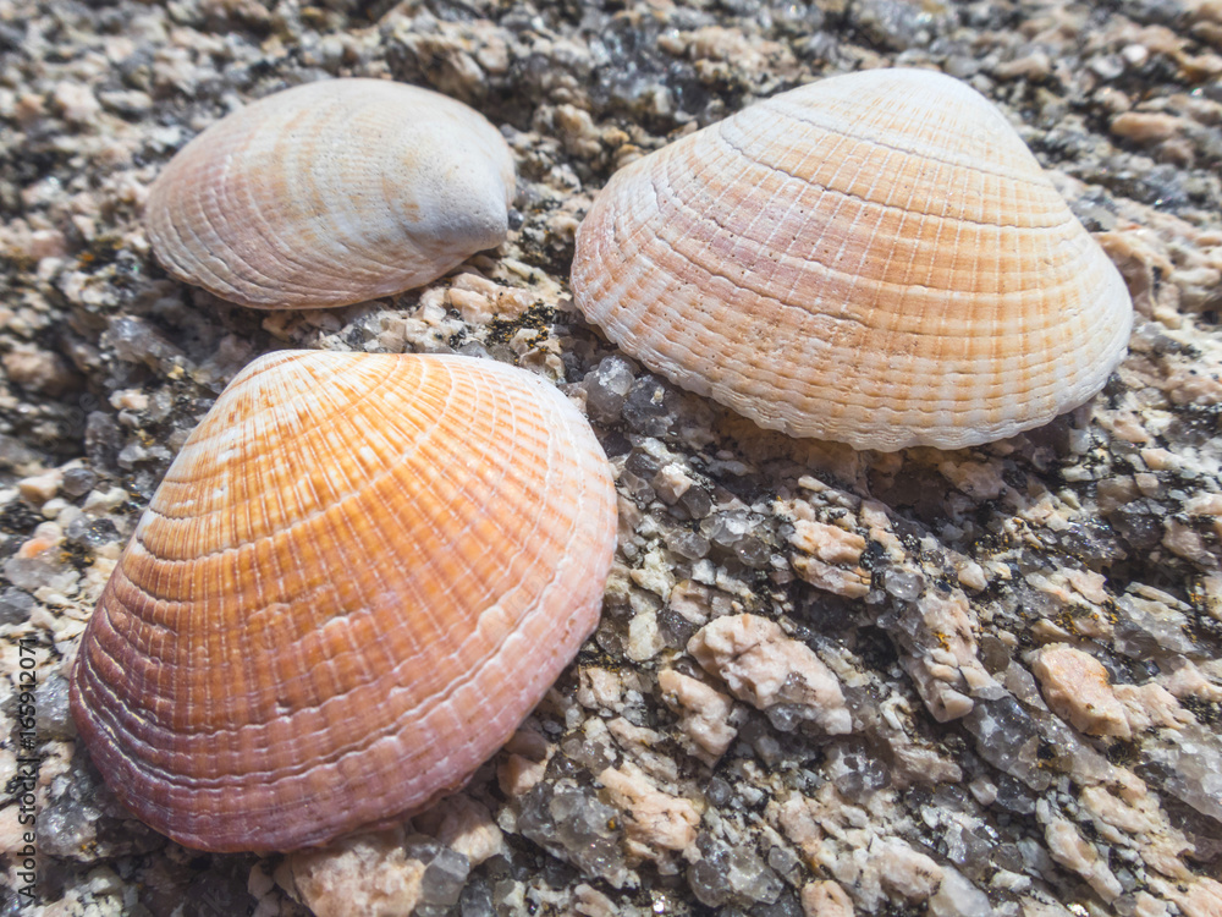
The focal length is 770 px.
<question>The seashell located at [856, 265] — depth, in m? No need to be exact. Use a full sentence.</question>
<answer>The seashell located at [856, 265] is at a depth of 0.06 m.</answer>
